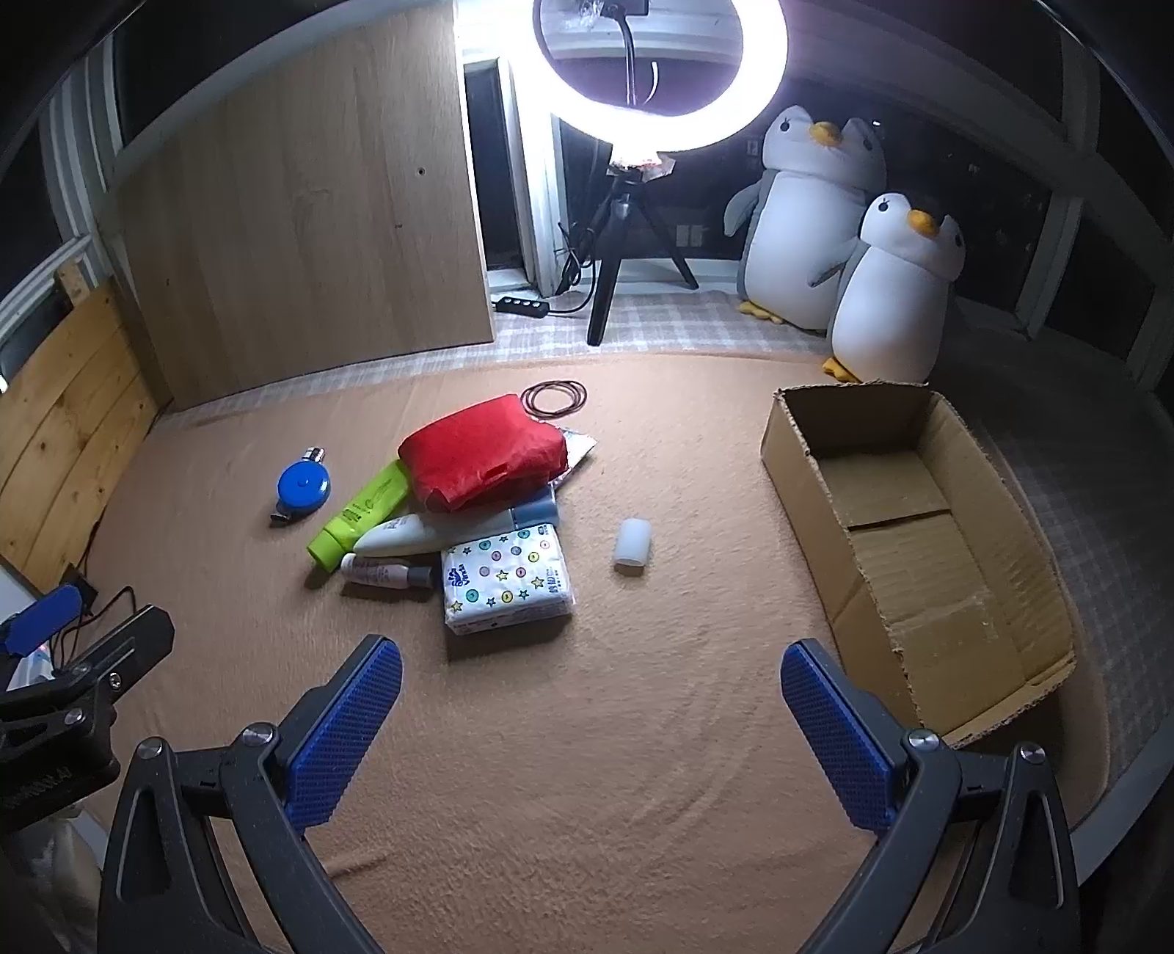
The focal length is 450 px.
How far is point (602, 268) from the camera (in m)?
0.42
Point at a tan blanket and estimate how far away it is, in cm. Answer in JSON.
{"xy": [601, 780], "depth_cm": 21.2}
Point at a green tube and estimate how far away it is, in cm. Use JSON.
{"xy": [373, 505], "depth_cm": 31.9}
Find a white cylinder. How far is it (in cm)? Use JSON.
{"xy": [633, 541], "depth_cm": 28.9}
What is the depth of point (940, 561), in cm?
26.5
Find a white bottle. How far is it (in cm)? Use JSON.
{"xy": [368, 571], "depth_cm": 28.0}
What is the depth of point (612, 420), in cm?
37.4
